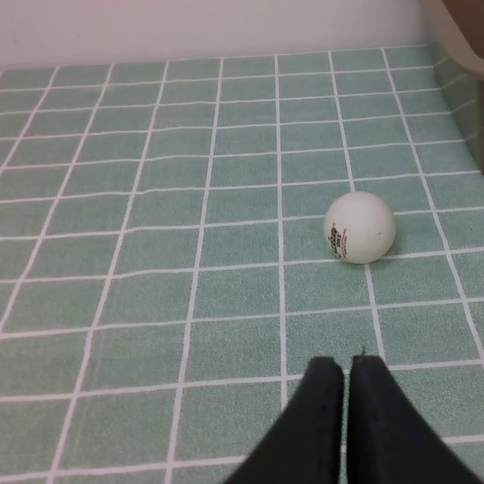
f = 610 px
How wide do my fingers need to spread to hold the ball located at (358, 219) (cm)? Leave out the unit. 3.8
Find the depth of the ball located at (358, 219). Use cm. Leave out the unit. 31.4
